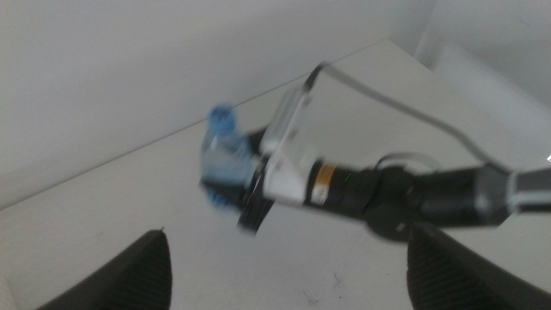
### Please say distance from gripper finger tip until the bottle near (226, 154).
The fingertips are 34.2 cm from the bottle near (226, 154).

